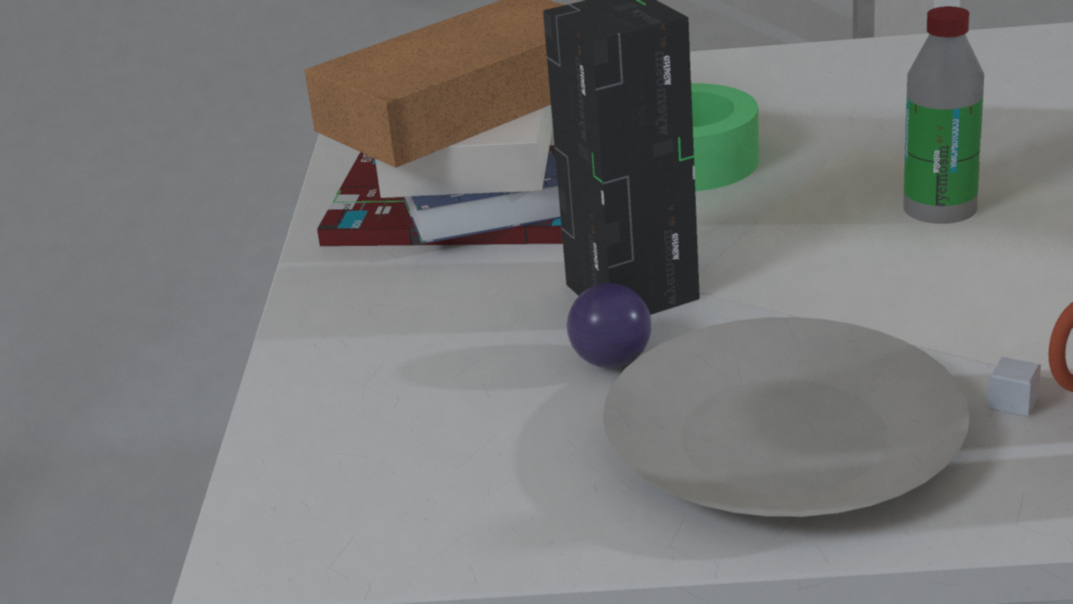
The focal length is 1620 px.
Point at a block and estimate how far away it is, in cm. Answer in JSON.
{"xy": [1014, 386], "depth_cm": 99.0}
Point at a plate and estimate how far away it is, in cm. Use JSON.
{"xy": [785, 416], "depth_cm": 101.1}
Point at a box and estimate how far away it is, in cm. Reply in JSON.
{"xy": [625, 147], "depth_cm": 107.5}
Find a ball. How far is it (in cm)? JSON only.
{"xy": [608, 325], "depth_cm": 105.1}
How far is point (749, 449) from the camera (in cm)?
98.4
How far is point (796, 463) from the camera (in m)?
0.967
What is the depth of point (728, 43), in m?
3.912
